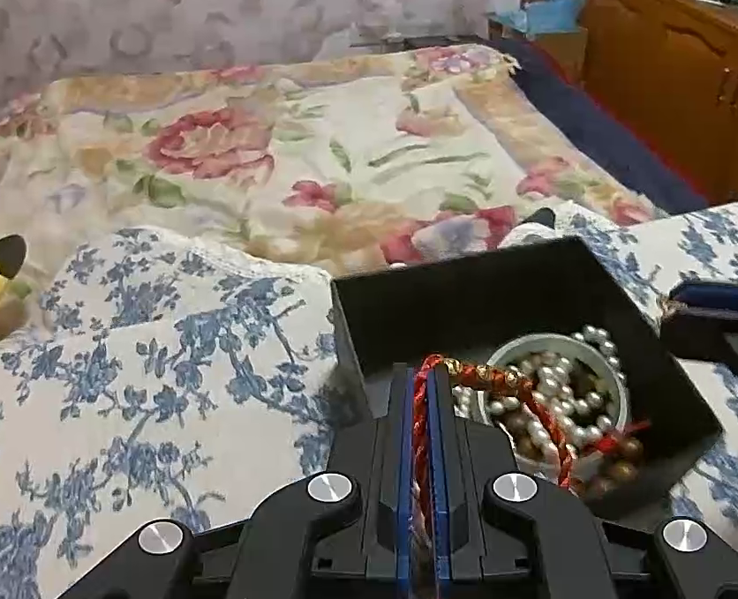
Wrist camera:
Q: Which sits closer to the camera, the wooden cabinet or the point at (548,555), in this frame?
A: the point at (548,555)
Q: Give me the depth of the round dish. I need it in centimeters.
A: 24.7 cm
Q: What distance is the point at (485,93) from the camera at? I need it in centimeters.
A: 116.5 cm
Q: Where in the image do you see a floral quilt, and how far from the camera (in centimeters)?
A: (289,166), 94.0 cm
Q: Point to the black open box.
A: (463,298)
